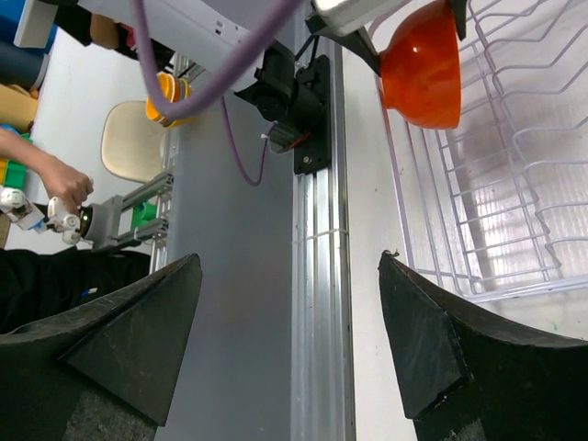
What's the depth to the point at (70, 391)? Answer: ~0.067 m
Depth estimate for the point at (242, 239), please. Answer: ~0.649 m
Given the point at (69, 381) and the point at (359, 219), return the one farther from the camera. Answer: the point at (359, 219)
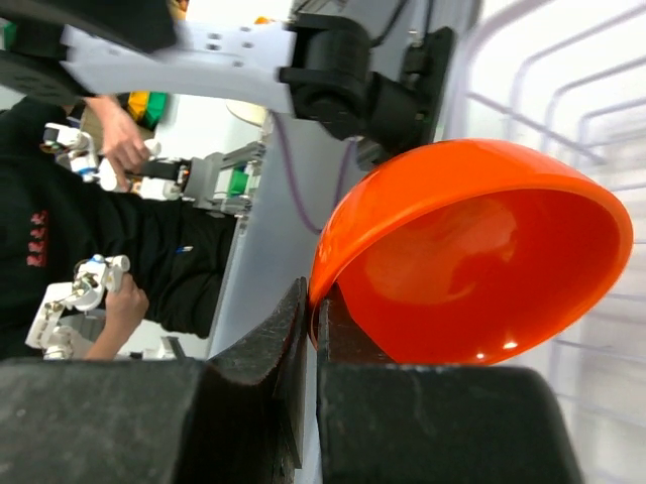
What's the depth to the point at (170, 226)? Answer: ~1.113 m
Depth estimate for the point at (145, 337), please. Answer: ~1.130 m
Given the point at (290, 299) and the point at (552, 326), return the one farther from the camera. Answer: the point at (552, 326)
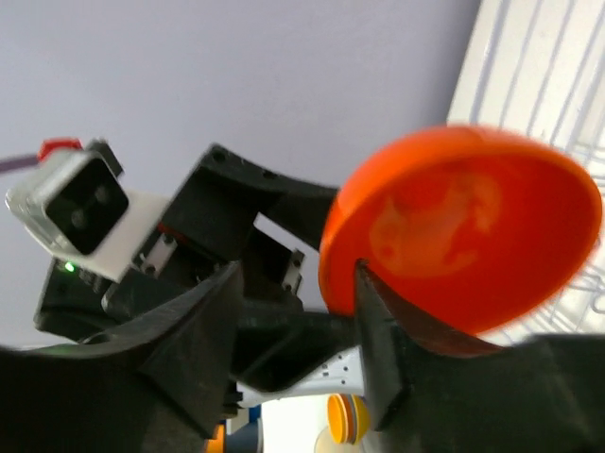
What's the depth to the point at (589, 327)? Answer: ~0.369 m
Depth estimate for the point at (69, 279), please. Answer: ~0.229 m
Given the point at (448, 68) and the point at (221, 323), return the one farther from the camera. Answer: the point at (448, 68)
